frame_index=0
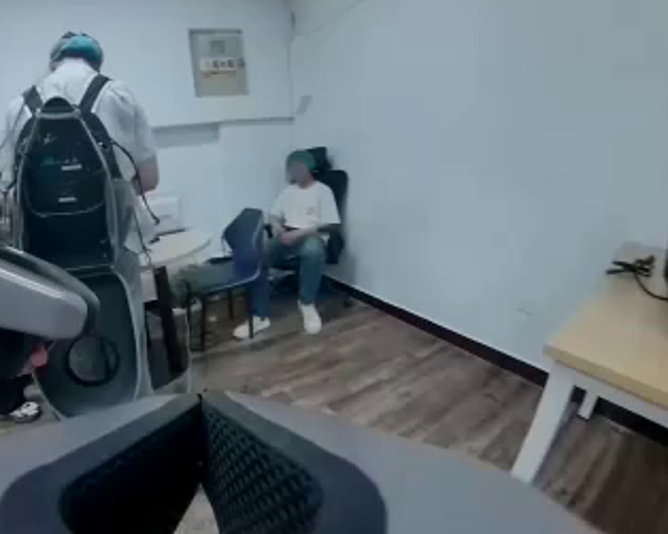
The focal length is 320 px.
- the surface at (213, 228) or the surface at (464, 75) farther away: The surface at (213, 228)
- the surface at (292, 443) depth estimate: 0.08m
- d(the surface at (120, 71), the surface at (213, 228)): 1.43m
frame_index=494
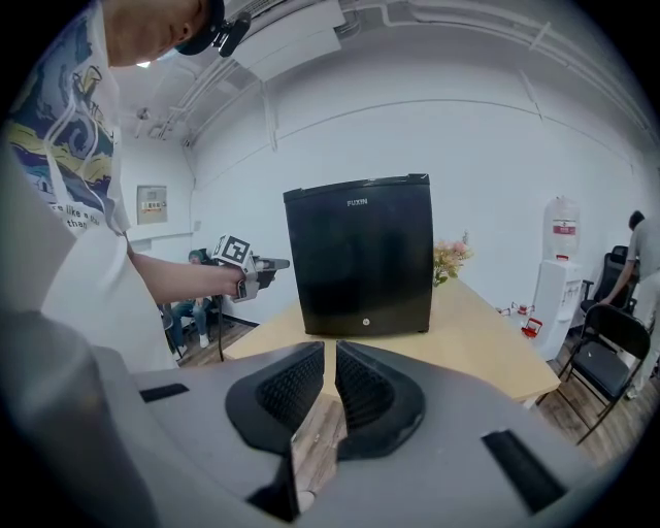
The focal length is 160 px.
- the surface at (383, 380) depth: 0.06m
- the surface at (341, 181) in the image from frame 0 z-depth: 2.45m
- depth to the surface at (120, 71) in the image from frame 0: 1.67m
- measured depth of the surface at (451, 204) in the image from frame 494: 0.90m
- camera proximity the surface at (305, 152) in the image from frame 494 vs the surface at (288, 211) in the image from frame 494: The surface at (288, 211) in the image from frame 494
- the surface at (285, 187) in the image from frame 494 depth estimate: 1.35m
